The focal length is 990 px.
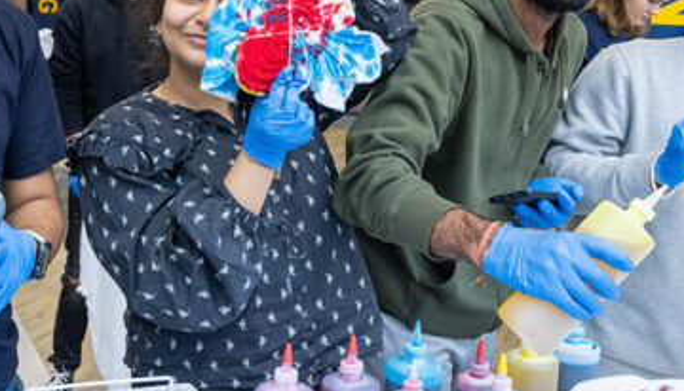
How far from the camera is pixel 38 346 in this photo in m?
4.22

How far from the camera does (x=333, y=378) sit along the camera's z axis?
5.03 ft

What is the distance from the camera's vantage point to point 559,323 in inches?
58.0

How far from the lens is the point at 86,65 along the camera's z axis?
356cm

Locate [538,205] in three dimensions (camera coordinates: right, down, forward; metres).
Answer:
(0.34, 0.02, 1.75)

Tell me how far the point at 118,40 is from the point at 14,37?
76.5 inches

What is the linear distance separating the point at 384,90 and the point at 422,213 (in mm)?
276

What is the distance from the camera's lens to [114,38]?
3.52 meters

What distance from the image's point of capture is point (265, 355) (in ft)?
5.13

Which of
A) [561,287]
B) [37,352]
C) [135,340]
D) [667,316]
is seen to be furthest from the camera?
[37,352]

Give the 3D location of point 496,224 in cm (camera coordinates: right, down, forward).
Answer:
(23, 4, 152)

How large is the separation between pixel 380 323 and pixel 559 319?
0.40 metres

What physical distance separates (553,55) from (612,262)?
75cm

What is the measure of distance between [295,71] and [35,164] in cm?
55

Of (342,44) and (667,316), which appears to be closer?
(342,44)

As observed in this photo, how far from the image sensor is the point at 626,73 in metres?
2.05

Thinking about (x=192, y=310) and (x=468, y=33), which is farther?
(x=468, y=33)

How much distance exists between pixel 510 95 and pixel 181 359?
0.81 m

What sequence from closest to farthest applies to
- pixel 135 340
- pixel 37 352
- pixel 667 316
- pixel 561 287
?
pixel 561 287 → pixel 135 340 → pixel 667 316 → pixel 37 352

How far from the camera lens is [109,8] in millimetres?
3560

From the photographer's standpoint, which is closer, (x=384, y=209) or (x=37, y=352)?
(x=384, y=209)

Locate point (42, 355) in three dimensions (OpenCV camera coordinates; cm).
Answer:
(-123, 66, 409)

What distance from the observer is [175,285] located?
1446mm
